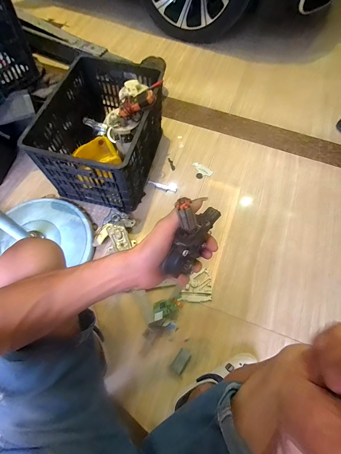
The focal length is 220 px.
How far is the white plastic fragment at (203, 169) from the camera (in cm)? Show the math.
Opposite edges: (192, 163), (211, 175)
Physical size ≈ 10.0 cm
Size in pixels = sqrt((211 - 192)^2 + (175 - 163)^2) = 22 px
Distance from the camera = focal length * physical size / size in pixels = 220 * 10.0 / 22 = 100.0 cm
